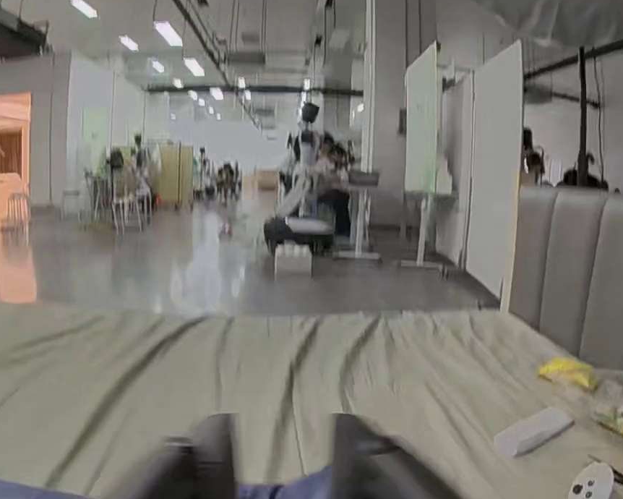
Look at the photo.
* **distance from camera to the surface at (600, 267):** 24.9 inches
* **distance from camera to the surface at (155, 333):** 35.1 inches
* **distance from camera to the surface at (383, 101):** 174.3 inches
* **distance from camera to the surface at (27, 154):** 222.7 inches
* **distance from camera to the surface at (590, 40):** 35.5 inches
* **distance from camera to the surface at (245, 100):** 262.1 inches
